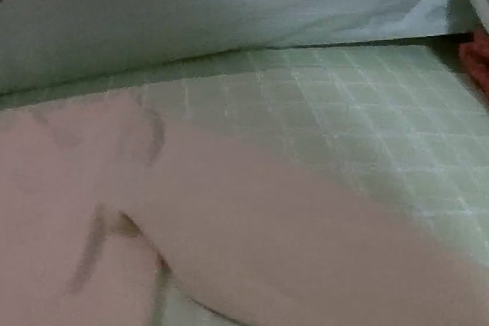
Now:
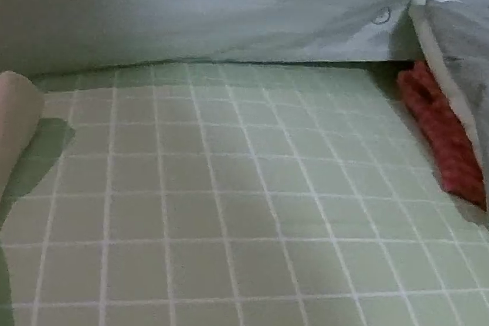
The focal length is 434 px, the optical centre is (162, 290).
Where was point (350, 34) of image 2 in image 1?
[406, 10]
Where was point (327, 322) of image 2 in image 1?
[421, 293]
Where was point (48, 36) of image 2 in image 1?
[110, 33]
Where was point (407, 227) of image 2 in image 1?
[488, 196]
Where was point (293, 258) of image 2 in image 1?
[381, 231]
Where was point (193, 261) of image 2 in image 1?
[282, 239]
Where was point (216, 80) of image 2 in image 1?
[282, 66]
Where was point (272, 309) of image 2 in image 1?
[366, 282]
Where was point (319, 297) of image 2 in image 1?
[411, 269]
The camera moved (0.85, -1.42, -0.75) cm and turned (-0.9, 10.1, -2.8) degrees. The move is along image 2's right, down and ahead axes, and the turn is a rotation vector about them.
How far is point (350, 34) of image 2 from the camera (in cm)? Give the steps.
In image 1: (406, 10)
Lens distortion: too large to triangulate
Depth ~ 39.2 cm
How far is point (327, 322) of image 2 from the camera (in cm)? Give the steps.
In image 1: (421, 293)
Lens distortion: too large to triangulate
Depth ~ 23.7 cm
